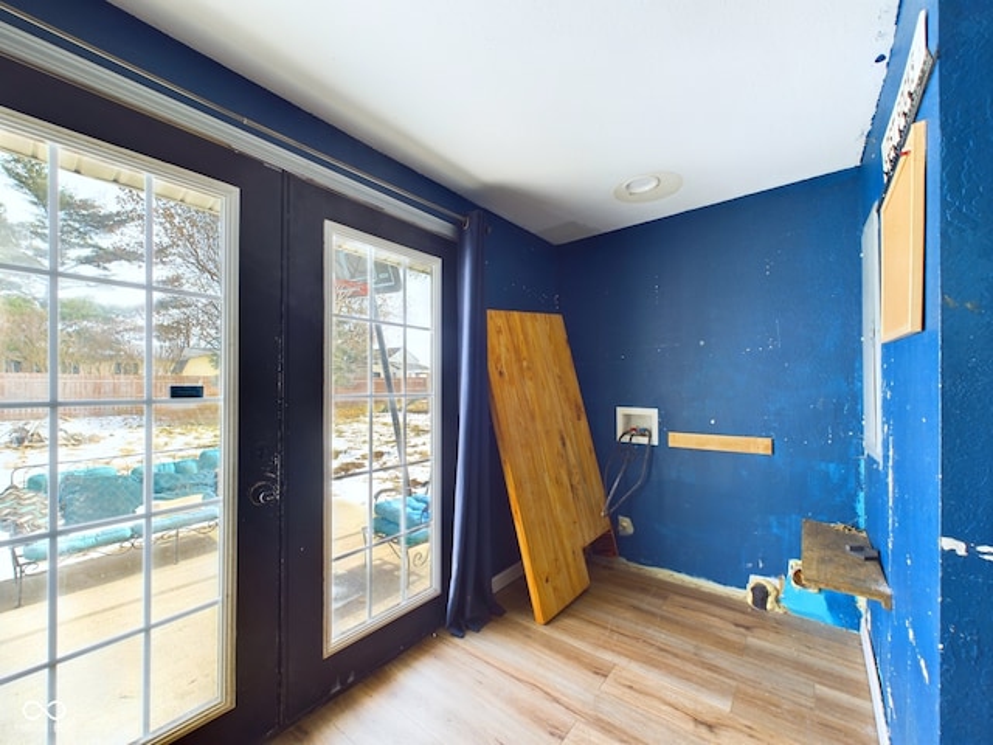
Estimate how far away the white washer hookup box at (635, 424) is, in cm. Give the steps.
Edges: (615, 426), (659, 426)
True size ≈ 29.9 cm
Size in pixels = 659 − 615 = 44 px
Focal length ≈ 390 px
Depth = focal length × true size ÷ size in pixels = 390 × 29.9 ÷ 44 = 265.0 cm
